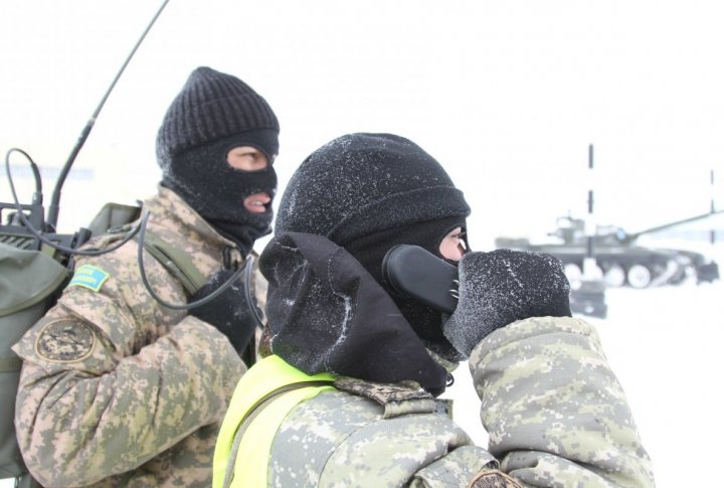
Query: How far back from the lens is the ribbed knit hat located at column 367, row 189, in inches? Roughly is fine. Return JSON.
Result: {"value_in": 43}
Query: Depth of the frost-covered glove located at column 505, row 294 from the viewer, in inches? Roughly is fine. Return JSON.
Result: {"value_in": 39}
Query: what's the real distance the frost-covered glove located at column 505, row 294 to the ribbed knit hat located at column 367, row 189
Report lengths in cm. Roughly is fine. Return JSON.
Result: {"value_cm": 22}
